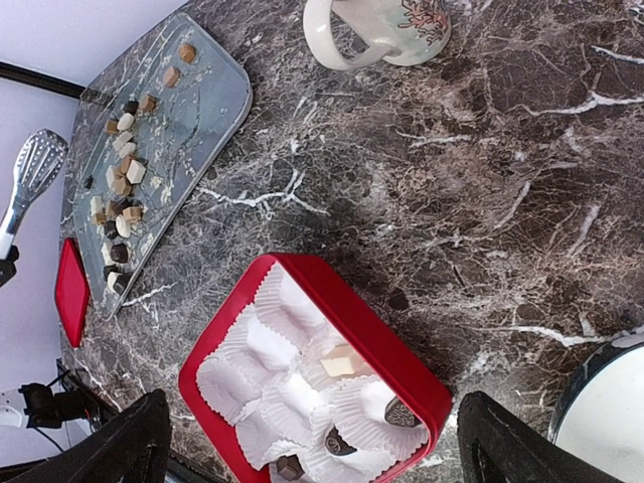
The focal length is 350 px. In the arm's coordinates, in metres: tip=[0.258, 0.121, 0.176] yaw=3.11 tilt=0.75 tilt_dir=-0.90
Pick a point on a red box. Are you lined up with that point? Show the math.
Red box: at (392, 361)
Spot straight below the gripper: (434, 332)
Error right in the image: about -0.019 m
Error up in the image: about -0.014 m
Image right, in the arm's axes = (cos(yaw), sin(yaw)) = (cos(3.11), sin(3.11)) = (-1.000, 0.032)
Image up, in the arm's axes = (-sin(yaw), cos(yaw)) = (-0.032, -1.000)
Move = error right * image right + error up * image up = -0.019 * (-1.000, 0.032) + (-0.014) * (-0.032, -1.000) = (0.019, 0.013) m
Goal = tip + move = (0.258, 0.121) + (0.019, 0.013) = (0.277, 0.134) m
Distance to move = sqrt(0.019^2 + 0.013^2) = 0.023 m
Lined up (within 0.02 m)? 0.023 >= 0.02, so no
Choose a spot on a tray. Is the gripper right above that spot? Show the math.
Tray: at (179, 138)
Spot straight below the gripper: (434, 332)
Error right in the image: about -0.298 m
Error up in the image: about 0.219 m
Image right, in the arm's axes = (cos(yaw), sin(yaw)) = (cos(3.11), sin(3.11)) = (-1.000, 0.032)
Image up, in the arm's axes = (-sin(yaw), cos(yaw)) = (-0.032, -1.000)
Move = error right * image right + error up * image up = -0.298 * (-1.000, 0.032) + 0.219 * (-0.032, -1.000) = (0.291, -0.229) m
Goal = tip + move = (0.258, 0.121) + (0.291, -0.229) = (0.549, -0.108) m
Distance to move = sqrt(0.291^2 + (-0.229)^2) = 0.370 m
Lined up (within 0.02 m)? 0.370 >= 0.02, so no
